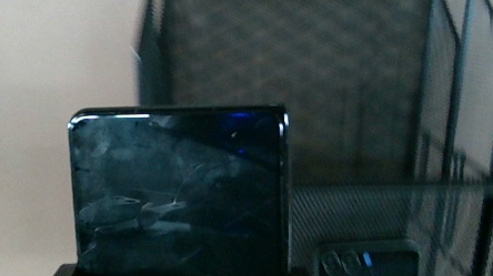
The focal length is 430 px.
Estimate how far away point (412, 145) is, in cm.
41.7
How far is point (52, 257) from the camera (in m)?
0.453
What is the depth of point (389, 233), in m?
0.294
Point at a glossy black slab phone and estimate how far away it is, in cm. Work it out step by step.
Pixel: (180, 187)
Opposite edges: (77, 251), (286, 248)
Apparent size = √((286 − 77)² + (251 − 248)²) = 209 px
Physical size ≈ 7.1 cm
Distance from the camera = focal length × physical size ÷ apparent size = 430 × 7.1 ÷ 209 = 14.6 cm
